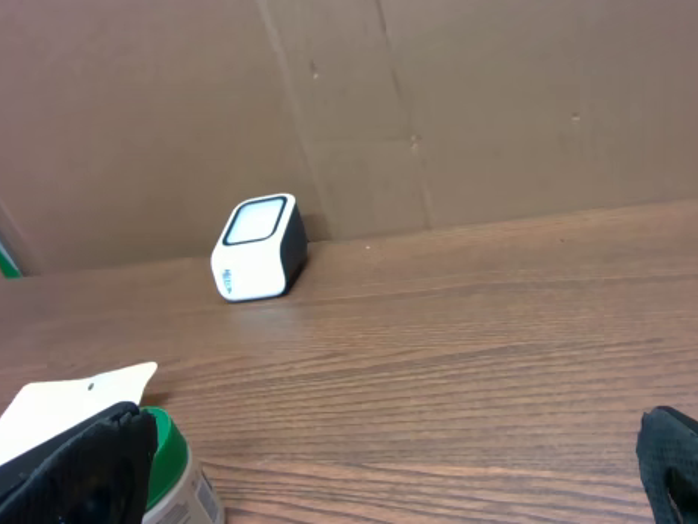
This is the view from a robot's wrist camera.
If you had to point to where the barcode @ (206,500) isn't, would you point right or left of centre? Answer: Right
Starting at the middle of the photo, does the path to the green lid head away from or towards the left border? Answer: Towards
